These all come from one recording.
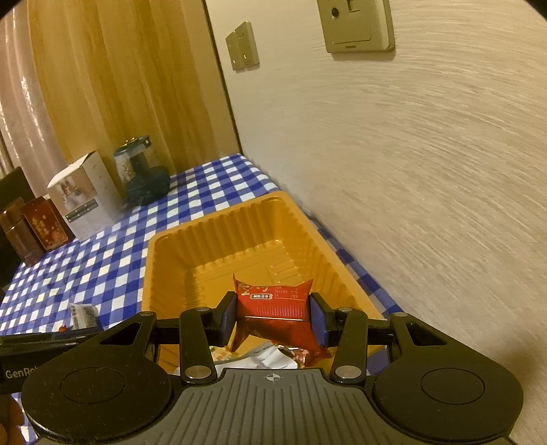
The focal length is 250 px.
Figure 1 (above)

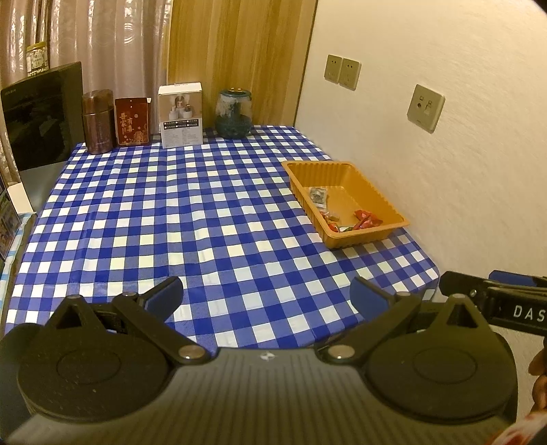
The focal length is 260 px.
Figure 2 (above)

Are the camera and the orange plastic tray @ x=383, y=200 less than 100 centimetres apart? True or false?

true

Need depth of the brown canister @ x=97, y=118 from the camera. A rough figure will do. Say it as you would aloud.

sixty-two centimetres

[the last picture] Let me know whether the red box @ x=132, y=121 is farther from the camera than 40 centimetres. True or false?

true

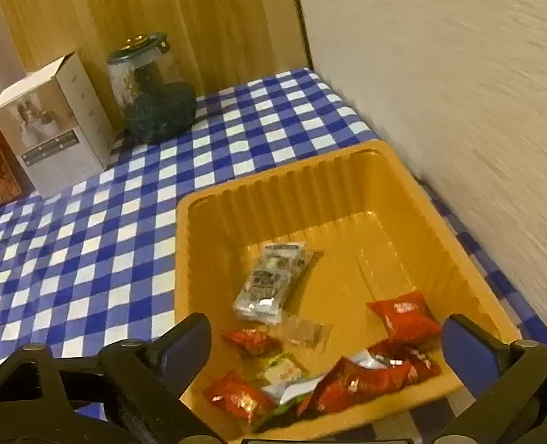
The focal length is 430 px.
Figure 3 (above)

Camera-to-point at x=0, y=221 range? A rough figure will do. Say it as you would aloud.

sixty-seven centimetres

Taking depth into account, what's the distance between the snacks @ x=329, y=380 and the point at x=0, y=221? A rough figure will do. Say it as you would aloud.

sixty-eight centimetres

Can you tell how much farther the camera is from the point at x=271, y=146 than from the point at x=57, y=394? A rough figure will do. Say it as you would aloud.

fifty-three centimetres

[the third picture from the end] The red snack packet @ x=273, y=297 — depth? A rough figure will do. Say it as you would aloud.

thirteen centimetres

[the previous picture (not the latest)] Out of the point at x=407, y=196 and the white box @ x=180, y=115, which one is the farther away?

the white box @ x=180, y=115

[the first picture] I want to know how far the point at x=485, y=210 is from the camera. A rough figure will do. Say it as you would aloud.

twelve centimetres

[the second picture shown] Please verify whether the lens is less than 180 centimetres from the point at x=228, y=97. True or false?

true

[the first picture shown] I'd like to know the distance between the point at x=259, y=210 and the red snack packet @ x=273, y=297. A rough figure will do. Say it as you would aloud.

twenty-five centimetres

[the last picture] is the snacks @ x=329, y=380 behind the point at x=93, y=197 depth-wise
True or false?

false

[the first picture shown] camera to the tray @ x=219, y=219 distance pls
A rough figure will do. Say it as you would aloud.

thirty-seven centimetres

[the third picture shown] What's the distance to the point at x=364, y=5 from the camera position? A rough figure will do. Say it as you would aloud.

forty-five centimetres

